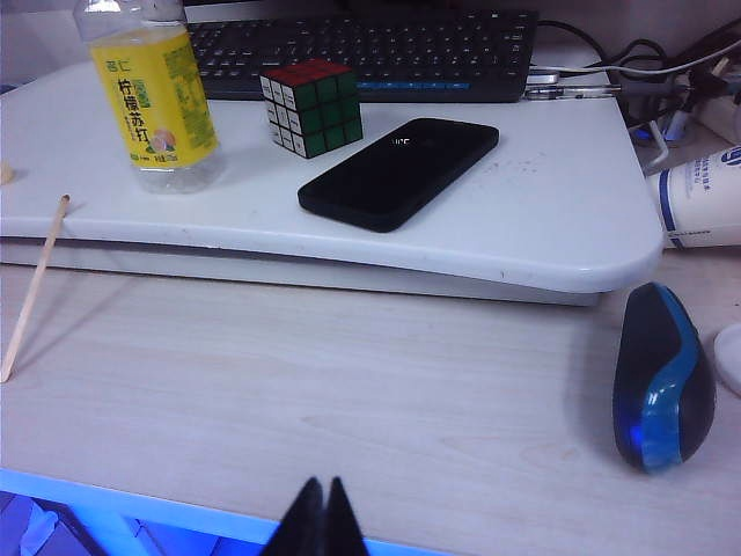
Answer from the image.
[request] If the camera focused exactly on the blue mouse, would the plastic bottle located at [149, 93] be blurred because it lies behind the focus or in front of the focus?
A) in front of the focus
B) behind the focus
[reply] B) behind the focus
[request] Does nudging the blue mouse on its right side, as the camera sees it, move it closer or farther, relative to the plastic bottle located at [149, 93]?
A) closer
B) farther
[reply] A) closer
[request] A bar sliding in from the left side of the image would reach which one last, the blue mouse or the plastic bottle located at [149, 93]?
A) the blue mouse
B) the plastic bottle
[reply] A) the blue mouse
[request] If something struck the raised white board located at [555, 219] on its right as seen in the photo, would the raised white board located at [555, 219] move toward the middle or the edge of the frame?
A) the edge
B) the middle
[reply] B) the middle
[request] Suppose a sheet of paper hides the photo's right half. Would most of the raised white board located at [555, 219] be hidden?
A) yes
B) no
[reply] A) yes
